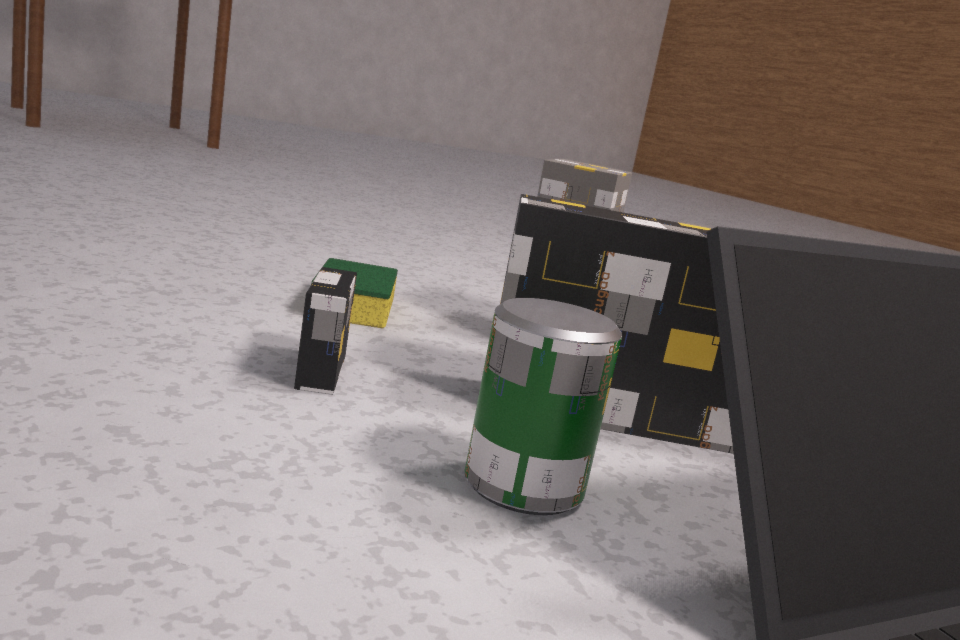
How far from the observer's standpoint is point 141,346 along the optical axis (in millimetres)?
604

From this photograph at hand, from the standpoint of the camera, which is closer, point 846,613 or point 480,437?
point 846,613

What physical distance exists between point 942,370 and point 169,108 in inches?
114.44

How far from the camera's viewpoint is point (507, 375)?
1.457 feet

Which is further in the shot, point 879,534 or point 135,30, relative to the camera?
point 135,30

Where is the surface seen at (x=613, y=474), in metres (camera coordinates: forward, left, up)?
(0.533, -0.088, -0.102)

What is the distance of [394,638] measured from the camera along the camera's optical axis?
33.6 cm

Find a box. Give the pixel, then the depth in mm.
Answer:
(325, 330), 565 mm

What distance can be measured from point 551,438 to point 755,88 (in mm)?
3689

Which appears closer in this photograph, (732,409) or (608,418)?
(732,409)

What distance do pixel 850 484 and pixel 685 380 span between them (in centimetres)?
19.9

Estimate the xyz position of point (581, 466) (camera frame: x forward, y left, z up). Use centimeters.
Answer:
(45.9, -5.8, -8.3)

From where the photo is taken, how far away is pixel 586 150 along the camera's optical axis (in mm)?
4166

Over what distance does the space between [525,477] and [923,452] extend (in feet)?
0.698

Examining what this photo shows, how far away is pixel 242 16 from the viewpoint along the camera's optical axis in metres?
3.065

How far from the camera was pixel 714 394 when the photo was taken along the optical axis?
0.595 meters

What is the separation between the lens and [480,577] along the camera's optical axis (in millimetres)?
390

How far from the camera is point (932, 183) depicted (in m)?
3.076
